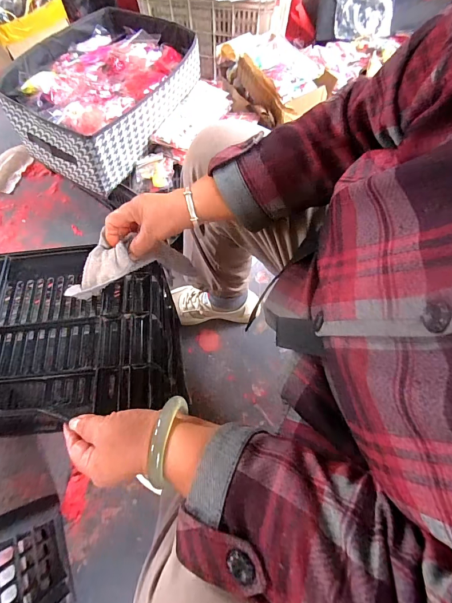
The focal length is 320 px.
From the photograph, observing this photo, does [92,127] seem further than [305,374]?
Yes

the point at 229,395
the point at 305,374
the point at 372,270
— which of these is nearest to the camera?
the point at 372,270

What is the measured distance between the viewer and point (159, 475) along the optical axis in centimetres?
31.3

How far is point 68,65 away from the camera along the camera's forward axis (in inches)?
25.13

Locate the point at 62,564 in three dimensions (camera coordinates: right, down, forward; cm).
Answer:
(-29.3, 44.6, 63.0)

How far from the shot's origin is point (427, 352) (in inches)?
7.95

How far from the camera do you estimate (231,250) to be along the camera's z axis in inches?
21.86

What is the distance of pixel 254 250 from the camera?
1.640 feet

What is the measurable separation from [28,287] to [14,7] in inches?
50.22

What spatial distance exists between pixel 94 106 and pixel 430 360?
0.708m

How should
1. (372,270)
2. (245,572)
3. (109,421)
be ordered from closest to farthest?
1. (372,270)
2. (245,572)
3. (109,421)

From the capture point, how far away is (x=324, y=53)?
108.3 cm

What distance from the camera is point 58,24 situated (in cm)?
100.3

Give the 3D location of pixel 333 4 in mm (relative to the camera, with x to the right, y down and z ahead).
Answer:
(442, -1227, 1164)

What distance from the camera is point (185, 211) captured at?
353 millimetres

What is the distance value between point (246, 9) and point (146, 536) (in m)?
1.418

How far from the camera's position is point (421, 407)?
0.188 metres

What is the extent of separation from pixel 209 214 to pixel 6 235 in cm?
84.1

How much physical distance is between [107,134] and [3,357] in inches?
17.16

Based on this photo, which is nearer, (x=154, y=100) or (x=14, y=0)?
(x=154, y=100)

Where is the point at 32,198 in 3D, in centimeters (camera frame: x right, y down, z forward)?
(-63.3, -34.2, 94.6)

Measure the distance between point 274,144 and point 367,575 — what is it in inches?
12.93

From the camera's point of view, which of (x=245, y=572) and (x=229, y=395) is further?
(x=229, y=395)
